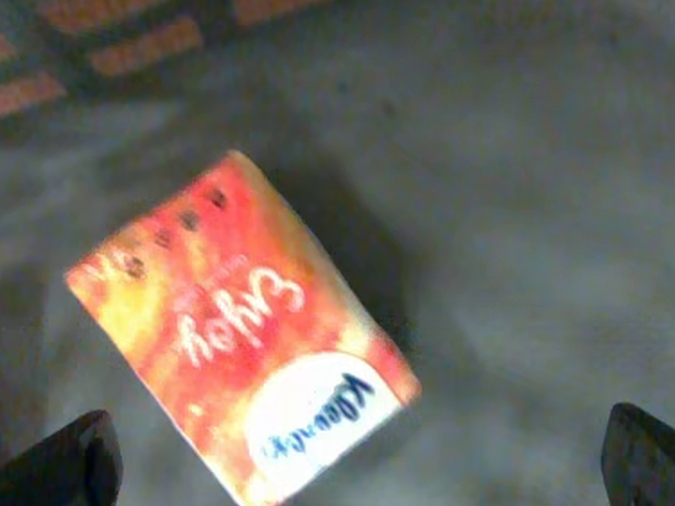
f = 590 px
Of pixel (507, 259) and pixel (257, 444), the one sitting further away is pixel (507, 259).
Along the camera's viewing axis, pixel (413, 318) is one hundred sixty-six millimetres out.
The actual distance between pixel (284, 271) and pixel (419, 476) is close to seventy-five millimetres.
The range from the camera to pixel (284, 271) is one hundred thirty-five millimetres.
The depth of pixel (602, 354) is one hundred sixty-eight millimetres.
